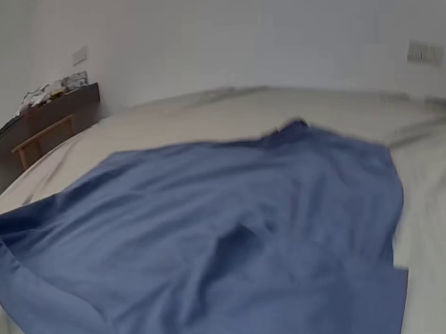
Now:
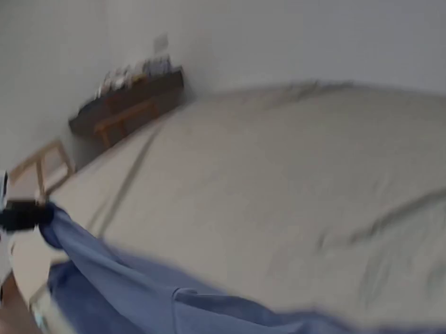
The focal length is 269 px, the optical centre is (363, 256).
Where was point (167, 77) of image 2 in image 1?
[84, 90]
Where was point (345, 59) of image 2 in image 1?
[259, 63]
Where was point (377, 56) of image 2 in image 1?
[291, 58]
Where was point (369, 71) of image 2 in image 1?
[283, 74]
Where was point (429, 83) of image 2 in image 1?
[341, 81]
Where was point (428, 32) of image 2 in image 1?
[340, 33]
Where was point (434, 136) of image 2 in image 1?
[351, 118]
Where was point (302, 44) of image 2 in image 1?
[218, 51]
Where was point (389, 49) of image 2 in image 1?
[302, 51]
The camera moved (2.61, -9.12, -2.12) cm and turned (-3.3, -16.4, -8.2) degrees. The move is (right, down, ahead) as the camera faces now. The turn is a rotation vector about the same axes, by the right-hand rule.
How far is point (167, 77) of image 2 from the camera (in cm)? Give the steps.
Match in image 1: (84, 90)
Lens distortion: too large to triangulate
Depth ≈ 118.5 cm
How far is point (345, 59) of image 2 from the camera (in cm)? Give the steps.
Match in image 1: (259, 63)
Lens distortion: too large to triangulate
Depth ≈ 110.3 cm
